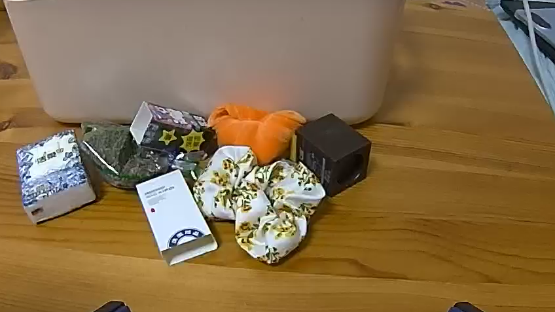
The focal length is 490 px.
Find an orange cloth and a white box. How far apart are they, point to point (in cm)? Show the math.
Orange cloth: pixel (257, 127), depth ≈ 32.4 cm
White box: pixel (177, 217), depth ≈ 28.5 cm
Difference across the image ≈ 7.3 cm
Depth difference = 32.4 − 28.5 = 3.9 cm
Total distance = √(difference across the image² + depth difference²) = √(7.3² + 3.9²) = 8.3 cm
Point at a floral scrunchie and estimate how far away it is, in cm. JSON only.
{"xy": [264, 203], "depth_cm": 28.1}
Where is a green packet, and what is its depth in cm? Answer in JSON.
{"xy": [116, 154], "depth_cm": 30.9}
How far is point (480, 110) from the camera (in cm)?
40.3
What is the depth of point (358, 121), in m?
0.366
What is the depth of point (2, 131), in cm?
36.7
